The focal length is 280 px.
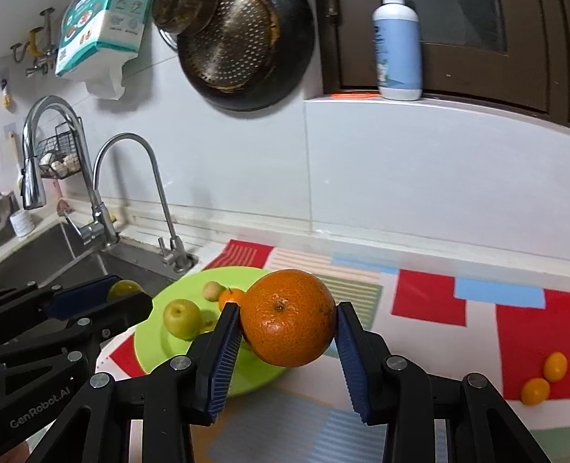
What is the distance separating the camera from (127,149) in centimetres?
56.6

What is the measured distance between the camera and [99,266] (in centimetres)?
53.1

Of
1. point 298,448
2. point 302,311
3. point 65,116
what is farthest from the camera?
point 65,116

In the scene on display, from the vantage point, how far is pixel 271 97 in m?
0.360

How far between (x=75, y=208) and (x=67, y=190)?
13.2cm

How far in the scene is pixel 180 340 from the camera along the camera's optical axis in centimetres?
31.5

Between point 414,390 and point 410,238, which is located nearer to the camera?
point 414,390

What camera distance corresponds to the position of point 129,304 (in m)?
0.140

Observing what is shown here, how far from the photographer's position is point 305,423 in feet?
0.719

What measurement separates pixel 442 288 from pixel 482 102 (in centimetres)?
27.6

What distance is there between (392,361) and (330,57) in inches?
16.89

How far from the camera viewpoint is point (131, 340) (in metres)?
0.305

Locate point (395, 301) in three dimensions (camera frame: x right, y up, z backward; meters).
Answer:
(0.147, -0.093, -0.350)

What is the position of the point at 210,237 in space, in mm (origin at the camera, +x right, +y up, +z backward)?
(-147, -12, -543)

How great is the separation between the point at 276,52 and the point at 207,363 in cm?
34.4

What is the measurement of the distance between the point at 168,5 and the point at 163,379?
401mm

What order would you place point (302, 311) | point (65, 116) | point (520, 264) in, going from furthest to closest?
point (65, 116) > point (520, 264) > point (302, 311)

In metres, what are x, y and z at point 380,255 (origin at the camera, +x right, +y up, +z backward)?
(0.143, -0.036, -0.403)

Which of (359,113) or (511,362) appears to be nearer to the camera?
(511,362)

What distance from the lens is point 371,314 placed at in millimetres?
338

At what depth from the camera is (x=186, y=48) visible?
339 mm

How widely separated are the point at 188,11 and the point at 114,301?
1.171 feet

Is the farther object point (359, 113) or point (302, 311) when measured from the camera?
point (359, 113)
